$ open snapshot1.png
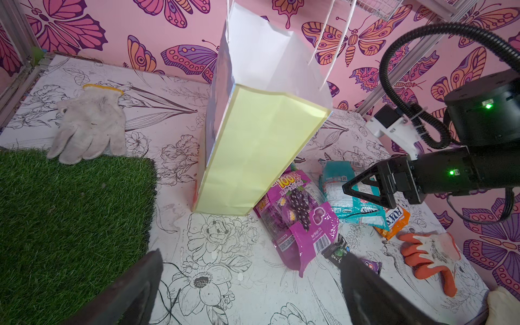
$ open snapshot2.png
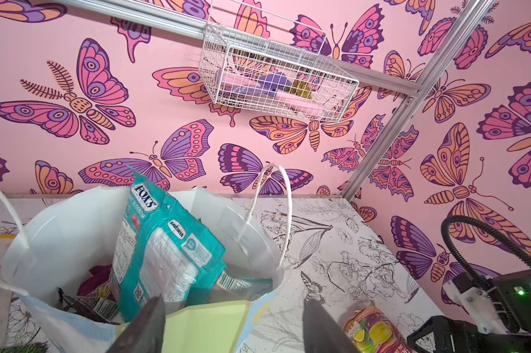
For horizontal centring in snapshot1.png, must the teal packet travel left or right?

Left

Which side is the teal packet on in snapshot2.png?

Left

